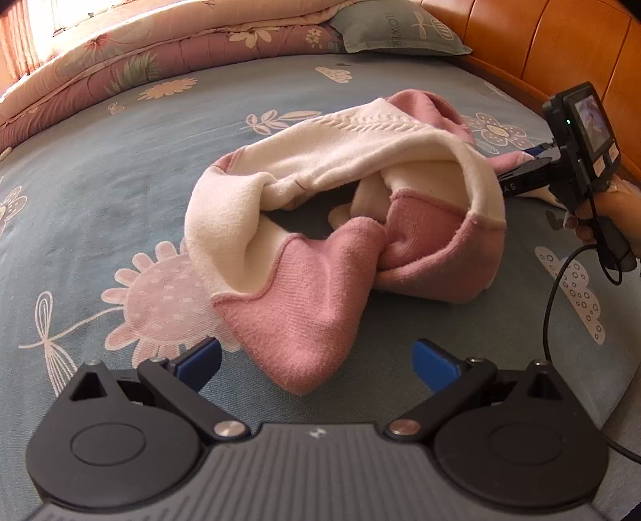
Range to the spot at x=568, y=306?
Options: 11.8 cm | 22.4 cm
22.4 cm
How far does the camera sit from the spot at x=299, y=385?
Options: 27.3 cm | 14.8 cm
14.8 cm
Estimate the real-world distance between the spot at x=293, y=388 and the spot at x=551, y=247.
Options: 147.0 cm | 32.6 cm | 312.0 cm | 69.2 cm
32.6 cm
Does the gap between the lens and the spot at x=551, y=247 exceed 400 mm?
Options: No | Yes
No
